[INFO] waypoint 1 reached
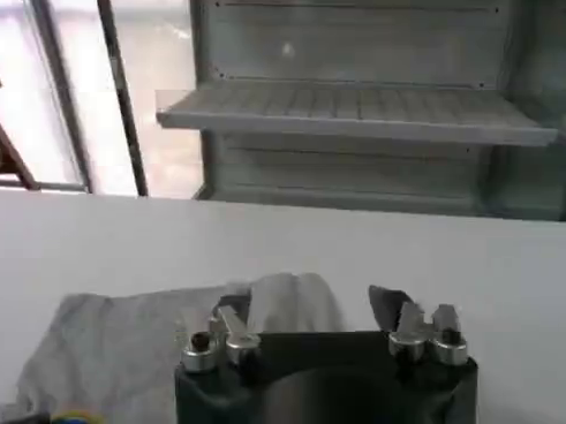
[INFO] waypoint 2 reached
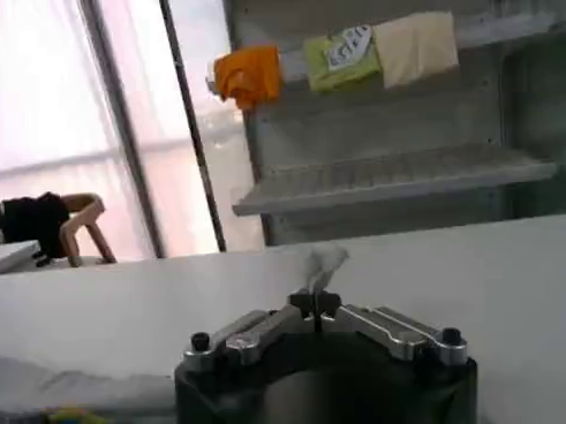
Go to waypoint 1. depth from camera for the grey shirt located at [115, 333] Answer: Seen from the camera, the grey shirt located at [115, 333] lies at a depth of 9.1 inches.
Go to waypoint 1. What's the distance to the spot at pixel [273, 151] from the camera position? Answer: Measured from the camera, the spot at pixel [273, 151] is 49.8 inches away.
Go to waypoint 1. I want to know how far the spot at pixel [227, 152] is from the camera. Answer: The z-distance from the camera to the spot at pixel [227, 152] is 51.1 inches.
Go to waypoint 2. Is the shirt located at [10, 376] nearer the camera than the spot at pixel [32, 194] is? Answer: Yes.
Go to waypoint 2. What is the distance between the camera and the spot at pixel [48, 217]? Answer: From the look of it, the spot at pixel [48, 217] is 70.7 inches from the camera.
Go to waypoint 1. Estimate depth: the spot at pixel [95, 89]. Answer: Relative to the camera, the spot at pixel [95, 89] sits at a depth of 61.9 inches.
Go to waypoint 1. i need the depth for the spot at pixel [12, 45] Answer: The spot at pixel [12, 45] lies at roughly 62.0 inches from the camera.
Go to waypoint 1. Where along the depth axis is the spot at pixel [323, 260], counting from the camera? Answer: The camera sees the spot at pixel [323, 260] at a depth of 11.6 inches.
